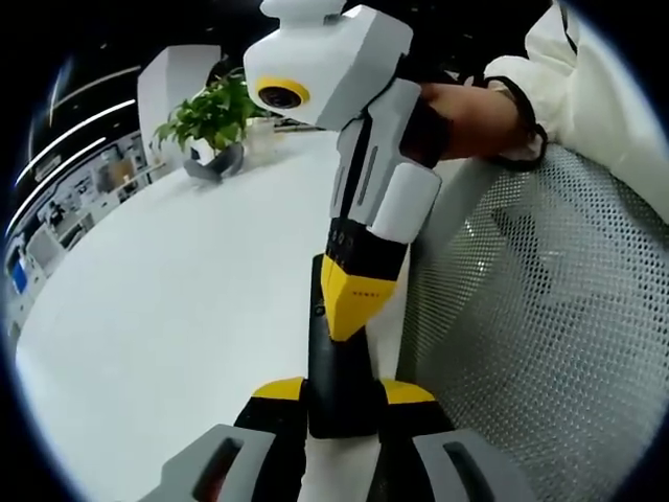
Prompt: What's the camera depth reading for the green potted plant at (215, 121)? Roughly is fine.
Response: 42cm

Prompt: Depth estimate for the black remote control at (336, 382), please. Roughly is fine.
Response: 11cm

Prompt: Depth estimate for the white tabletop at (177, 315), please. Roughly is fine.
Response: 16cm

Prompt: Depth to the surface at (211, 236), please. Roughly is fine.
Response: 26cm

